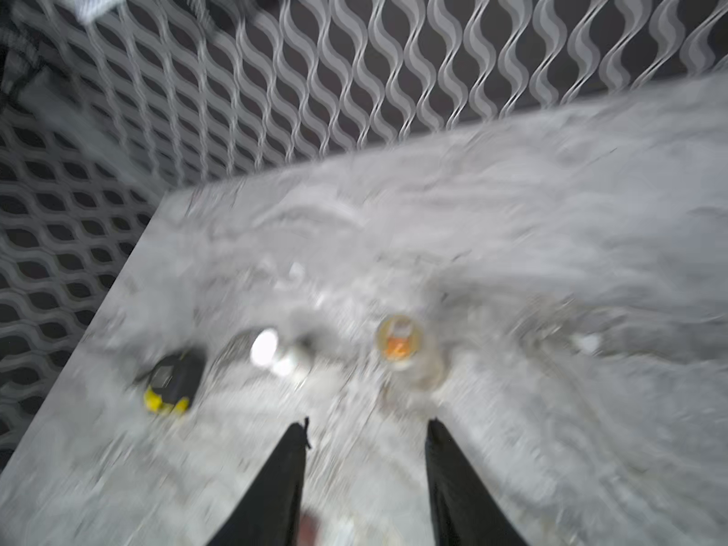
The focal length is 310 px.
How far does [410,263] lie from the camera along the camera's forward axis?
38.7 cm

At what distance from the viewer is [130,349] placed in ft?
1.701

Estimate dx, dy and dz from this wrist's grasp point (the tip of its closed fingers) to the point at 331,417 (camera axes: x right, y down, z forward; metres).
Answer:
(-0.034, 0.098, 0.239)

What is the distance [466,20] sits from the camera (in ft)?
1.265

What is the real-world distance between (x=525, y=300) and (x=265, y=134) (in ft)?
1.762

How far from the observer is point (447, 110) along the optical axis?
1.589 ft

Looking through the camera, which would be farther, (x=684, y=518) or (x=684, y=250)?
(x=684, y=250)

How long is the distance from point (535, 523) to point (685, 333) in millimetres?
190

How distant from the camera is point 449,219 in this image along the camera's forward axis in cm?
39.5

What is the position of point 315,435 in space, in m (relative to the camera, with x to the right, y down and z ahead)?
(-0.052, 0.163, 0.332)

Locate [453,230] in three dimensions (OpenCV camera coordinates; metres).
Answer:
(0.113, -0.051, 0.386)

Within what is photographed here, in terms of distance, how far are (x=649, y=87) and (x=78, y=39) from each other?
0.866 metres

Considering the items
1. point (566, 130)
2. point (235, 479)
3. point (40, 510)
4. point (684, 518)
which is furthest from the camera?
point (40, 510)

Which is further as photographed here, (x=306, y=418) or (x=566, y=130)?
(x=566, y=130)

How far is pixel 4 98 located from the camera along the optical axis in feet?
1.796

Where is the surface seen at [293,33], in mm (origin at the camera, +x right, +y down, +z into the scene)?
(-104, -329, 440)

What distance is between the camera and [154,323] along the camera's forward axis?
1.726 feet

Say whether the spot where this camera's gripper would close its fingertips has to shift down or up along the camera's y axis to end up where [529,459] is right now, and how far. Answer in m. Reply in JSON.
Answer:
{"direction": "down", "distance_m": 0.096}

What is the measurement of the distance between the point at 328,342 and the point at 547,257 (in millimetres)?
264

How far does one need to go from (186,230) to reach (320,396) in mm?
471

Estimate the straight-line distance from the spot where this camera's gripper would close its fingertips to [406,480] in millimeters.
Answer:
229

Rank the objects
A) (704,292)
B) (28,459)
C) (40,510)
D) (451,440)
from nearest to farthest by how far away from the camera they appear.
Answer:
(451,440) < (704,292) < (40,510) < (28,459)

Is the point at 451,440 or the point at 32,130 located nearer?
the point at 451,440

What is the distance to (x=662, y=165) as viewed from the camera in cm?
32.4

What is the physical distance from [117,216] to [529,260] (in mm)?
860

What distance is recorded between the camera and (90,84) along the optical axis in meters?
0.576

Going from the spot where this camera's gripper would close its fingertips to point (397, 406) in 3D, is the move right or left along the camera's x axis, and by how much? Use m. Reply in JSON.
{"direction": "right", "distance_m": 0.035}
